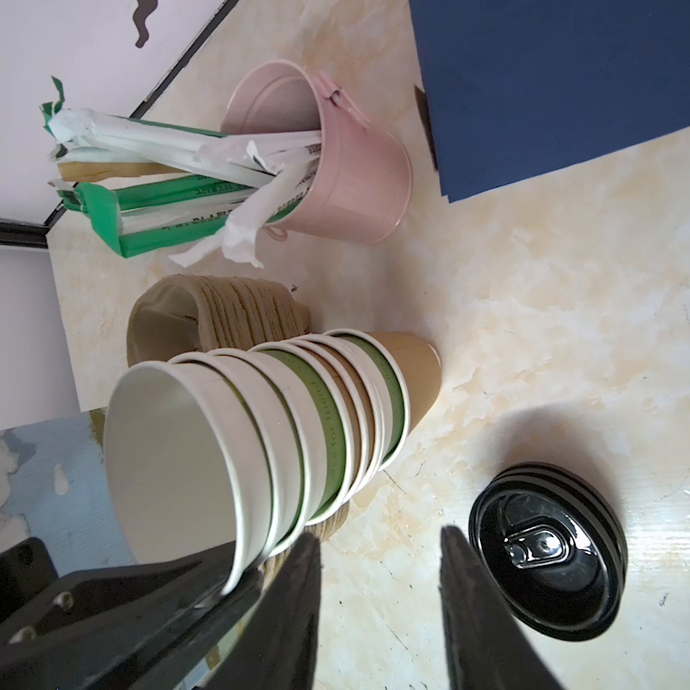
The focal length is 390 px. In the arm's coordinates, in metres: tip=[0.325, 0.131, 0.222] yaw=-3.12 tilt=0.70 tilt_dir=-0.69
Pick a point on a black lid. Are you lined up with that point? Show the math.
Black lid: at (548, 542)
Going straight down, the gripper lands at: (544, 401)
Offset right in the image ≈ 0.009 m
Offset up in the image ≈ -0.079 m
Image right, in the arm's axes = (cos(yaw), sin(yaw)) = (cos(-3.12), sin(-3.12)) = (-1.000, -0.022)
Image up, in the arm's axes = (-sin(yaw), cos(yaw)) = (0.022, -1.000)
Move = offset right × image right + offset up × image up = 0.009 × (-1.000, -0.022) + (-0.079) × (0.022, -1.000) = (-0.011, 0.079) m
Target = tip + move = (0.325, 0.131) + (-0.011, 0.079) = (0.314, 0.210) m
Distance to move = √((-0.011)² + 0.079²) = 0.080 m
Lined up (within 0.02 m)? 0.080 ≥ 0.02, so no
